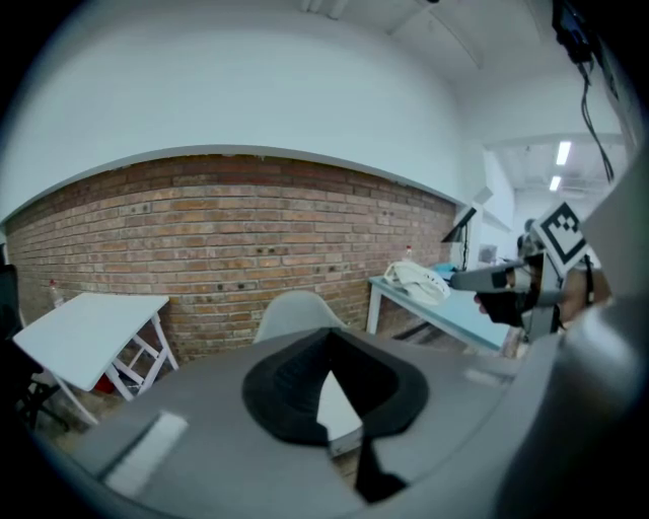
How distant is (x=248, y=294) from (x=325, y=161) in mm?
788

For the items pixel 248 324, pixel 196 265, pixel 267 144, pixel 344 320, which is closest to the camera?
pixel 267 144

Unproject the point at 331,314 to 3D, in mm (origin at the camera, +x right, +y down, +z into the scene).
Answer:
(29, 283, 698)

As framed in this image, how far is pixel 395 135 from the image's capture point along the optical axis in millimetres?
755

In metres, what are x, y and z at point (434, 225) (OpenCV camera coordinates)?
(1.030, -0.282, 1.246)

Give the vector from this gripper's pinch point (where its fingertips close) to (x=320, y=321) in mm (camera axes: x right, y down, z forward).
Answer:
(-27, 263, 581)

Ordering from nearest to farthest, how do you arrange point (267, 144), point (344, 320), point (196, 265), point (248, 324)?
point (267, 144), point (196, 265), point (248, 324), point (344, 320)

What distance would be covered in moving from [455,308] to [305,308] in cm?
71.8

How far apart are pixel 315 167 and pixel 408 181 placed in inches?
24.75

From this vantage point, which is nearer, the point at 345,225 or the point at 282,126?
the point at 282,126

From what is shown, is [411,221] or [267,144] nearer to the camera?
[267,144]

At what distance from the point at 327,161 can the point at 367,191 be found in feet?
1.103

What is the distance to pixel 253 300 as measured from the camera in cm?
75.7

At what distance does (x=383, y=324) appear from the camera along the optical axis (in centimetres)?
119.4

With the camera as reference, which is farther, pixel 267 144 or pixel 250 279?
pixel 250 279

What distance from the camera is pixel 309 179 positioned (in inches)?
29.80

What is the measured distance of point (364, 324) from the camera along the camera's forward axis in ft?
3.611

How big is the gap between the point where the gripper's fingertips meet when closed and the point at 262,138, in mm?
722

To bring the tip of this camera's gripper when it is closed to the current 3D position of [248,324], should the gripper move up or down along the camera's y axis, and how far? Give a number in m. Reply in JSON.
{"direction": "down", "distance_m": 0.340}

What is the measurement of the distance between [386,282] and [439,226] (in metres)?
0.945

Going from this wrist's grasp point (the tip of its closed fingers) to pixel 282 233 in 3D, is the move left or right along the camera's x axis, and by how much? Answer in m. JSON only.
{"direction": "left", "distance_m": 0.225}

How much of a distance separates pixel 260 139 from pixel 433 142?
4.192 feet

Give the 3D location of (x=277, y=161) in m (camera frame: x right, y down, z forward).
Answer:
(-0.238, -0.470, 0.677)

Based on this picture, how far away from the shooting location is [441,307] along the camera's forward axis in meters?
0.600

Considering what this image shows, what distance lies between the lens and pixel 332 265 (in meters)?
0.897

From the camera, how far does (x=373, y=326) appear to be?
1.052m

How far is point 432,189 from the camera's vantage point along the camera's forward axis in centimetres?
97.3
